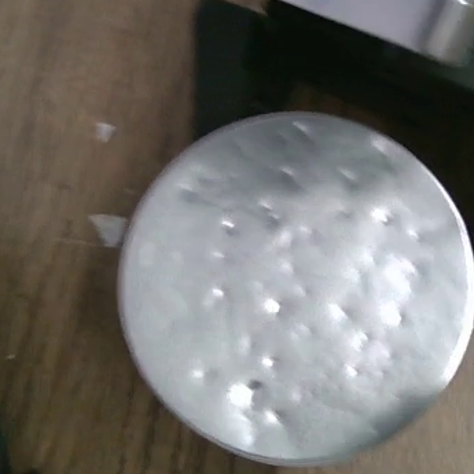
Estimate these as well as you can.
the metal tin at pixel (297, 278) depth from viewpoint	123 mm
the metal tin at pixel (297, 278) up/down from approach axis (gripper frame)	up by 9 mm
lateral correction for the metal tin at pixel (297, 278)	right
